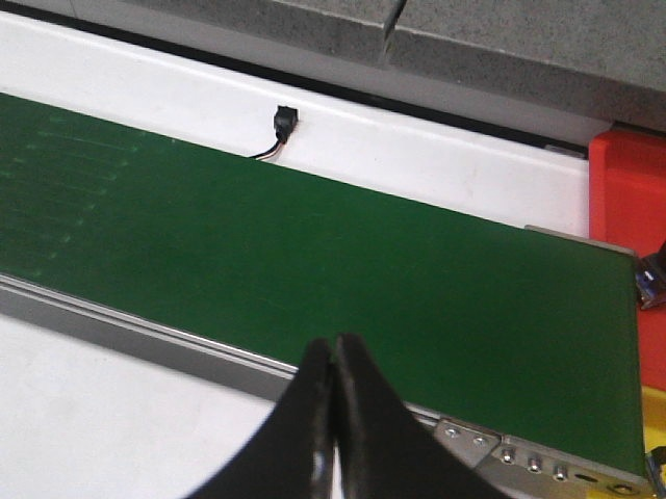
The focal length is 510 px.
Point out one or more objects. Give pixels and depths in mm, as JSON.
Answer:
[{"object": "red tray", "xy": [626, 191], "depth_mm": 486}]

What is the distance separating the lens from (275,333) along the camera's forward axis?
309 mm

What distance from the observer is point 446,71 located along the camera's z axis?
476 millimetres

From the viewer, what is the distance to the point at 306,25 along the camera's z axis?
1.586ft

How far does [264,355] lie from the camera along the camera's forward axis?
301mm

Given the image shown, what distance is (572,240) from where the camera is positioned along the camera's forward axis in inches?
14.18

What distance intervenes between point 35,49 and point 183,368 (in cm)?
43.1

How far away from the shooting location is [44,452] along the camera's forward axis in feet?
1.08

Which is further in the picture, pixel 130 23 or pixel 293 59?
pixel 130 23

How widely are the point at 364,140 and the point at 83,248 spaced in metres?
0.28

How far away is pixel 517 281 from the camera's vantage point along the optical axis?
1.113 feet

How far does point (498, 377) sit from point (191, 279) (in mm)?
197

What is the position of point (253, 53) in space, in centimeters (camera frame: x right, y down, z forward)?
(-8.1, -19.6, 54.9)

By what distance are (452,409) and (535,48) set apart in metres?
0.33

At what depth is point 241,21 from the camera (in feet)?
1.66

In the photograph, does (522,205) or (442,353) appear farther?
(522,205)

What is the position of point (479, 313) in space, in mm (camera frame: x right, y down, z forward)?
(94, 48, 324)

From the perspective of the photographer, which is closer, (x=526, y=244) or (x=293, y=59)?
(x=526, y=244)
